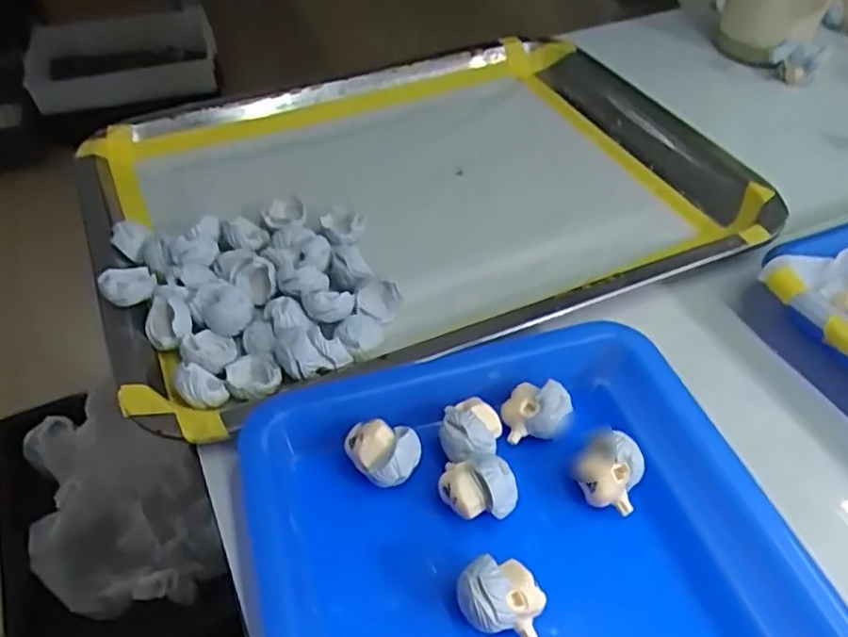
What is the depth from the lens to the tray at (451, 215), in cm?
41.3
